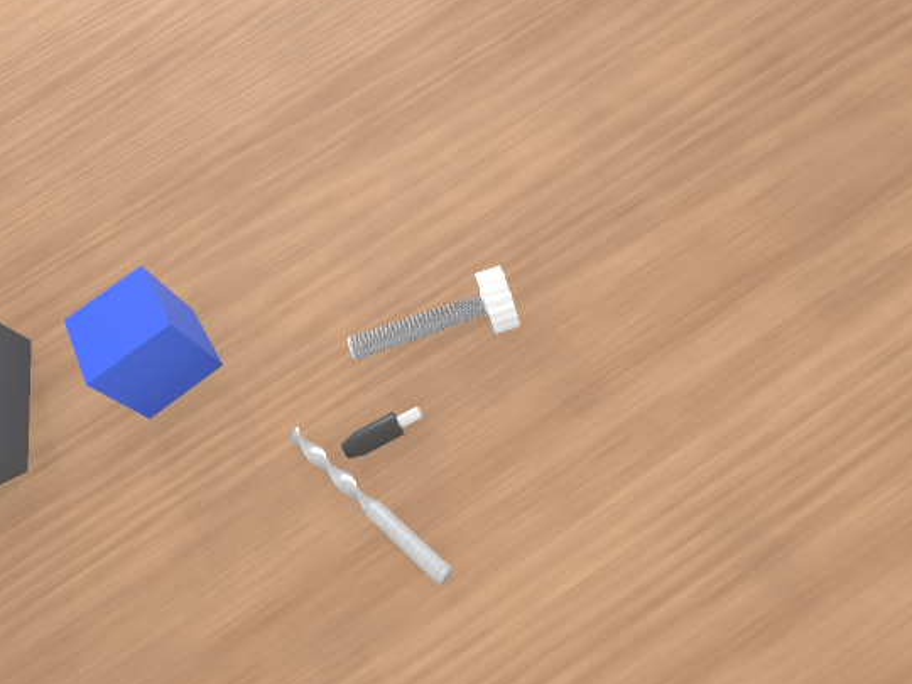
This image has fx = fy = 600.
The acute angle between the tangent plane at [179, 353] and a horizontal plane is 90 degrees.
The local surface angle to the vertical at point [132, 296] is 90 degrees.
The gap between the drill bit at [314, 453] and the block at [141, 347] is 6.3 centimeters.
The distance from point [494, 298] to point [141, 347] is 16.1 centimeters.
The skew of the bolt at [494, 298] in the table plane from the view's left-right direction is 14 degrees.
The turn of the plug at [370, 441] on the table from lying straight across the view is 25 degrees.
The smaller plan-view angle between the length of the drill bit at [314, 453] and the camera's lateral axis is 40 degrees.
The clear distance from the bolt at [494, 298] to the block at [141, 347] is 7.6 centimeters.
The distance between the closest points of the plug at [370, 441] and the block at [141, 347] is 8.7 centimeters.
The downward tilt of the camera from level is 61 degrees.
